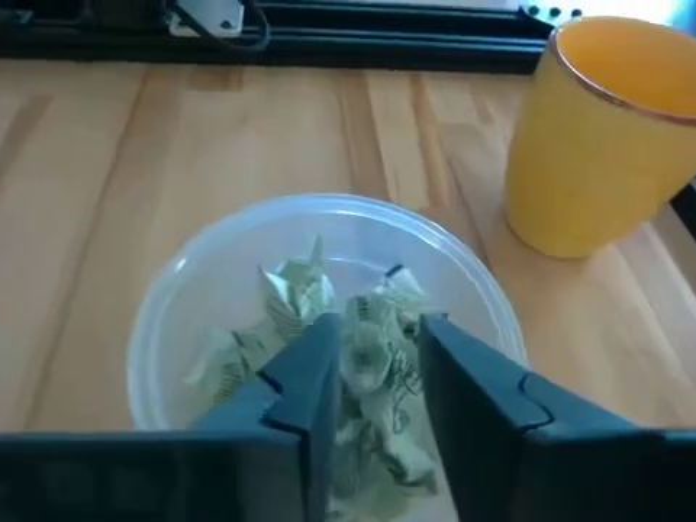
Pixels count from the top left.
1. How much jaw opening does the orange cup require? Reply in plain English.
The width of the orange cup is 0.080 meters.
2. closer one? the orange cup / the Stevia sachet
Reply in plain English.
Of the orange cup and the Stevia sachet, nearest the camera position is the Stevia sachet.
